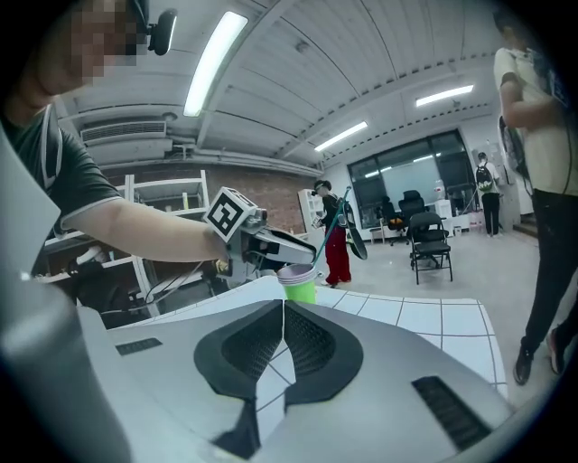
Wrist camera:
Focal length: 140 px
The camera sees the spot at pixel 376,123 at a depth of 2.41 m.
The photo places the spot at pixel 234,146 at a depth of 2.63 m.
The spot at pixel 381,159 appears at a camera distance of 3.41 m.
